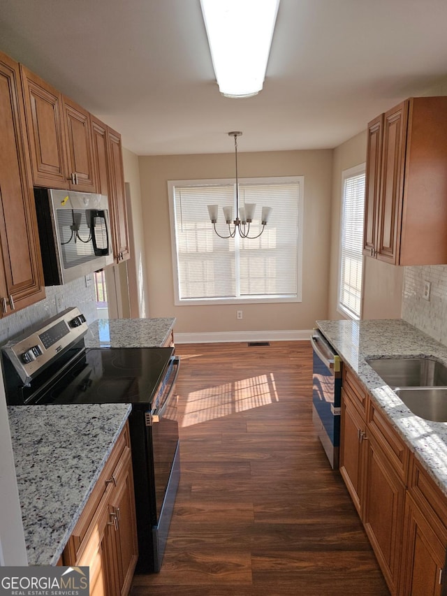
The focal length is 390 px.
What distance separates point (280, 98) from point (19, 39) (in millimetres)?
1567

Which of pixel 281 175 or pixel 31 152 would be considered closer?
pixel 31 152

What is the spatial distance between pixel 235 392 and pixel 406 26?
3194 mm

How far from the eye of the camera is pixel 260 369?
4.48m

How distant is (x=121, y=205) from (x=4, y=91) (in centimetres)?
156

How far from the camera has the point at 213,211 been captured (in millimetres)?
3807

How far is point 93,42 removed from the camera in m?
1.68

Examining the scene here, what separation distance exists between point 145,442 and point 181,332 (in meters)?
3.67

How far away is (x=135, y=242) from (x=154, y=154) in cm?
115

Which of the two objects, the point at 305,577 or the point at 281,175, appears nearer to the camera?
the point at 305,577

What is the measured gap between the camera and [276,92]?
245cm

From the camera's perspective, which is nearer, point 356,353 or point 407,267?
point 356,353

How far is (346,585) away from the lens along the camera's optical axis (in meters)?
1.86

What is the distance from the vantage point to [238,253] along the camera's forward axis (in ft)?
17.4

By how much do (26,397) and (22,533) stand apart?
46.7 inches

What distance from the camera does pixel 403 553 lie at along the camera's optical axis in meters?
1.58

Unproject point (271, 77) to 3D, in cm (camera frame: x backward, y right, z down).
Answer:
(-216, 27, -123)

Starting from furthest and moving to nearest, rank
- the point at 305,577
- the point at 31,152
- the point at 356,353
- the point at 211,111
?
the point at 211,111
the point at 356,353
the point at 305,577
the point at 31,152

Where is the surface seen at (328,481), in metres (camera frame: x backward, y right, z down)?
(-2.60, 0.70, 1.23)

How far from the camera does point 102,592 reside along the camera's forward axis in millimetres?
1419

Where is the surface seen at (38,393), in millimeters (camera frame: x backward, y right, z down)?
(-1886, -896, 464)

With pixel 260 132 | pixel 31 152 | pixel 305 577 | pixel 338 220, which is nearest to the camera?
pixel 31 152

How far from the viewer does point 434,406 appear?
1963mm
